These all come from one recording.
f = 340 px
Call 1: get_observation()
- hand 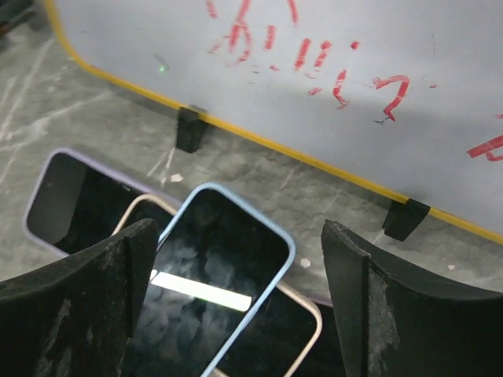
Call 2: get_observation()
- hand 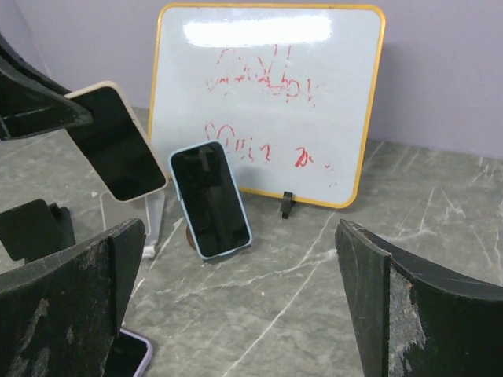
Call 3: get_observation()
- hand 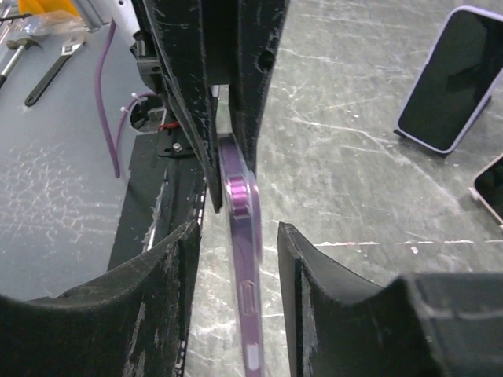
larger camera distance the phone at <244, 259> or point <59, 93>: Point <59, 93>.
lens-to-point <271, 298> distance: 38 centimetres.
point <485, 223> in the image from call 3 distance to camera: 38 centimetres.
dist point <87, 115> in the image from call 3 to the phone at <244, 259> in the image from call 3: 55 centimetres.
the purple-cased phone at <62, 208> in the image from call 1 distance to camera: 25 centimetres.
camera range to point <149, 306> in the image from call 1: 22 centimetres.
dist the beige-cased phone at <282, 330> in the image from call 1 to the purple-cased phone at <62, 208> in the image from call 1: 18 centimetres.
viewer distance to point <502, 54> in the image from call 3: 33 centimetres.
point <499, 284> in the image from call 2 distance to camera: 41 centimetres.
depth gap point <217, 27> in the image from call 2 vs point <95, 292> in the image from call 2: 41 centimetres.
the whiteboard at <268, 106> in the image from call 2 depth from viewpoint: 51 centimetres.
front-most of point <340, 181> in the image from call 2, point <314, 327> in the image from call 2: Point <314, 327> in the image from call 2.
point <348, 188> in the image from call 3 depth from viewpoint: 43 centimetres.
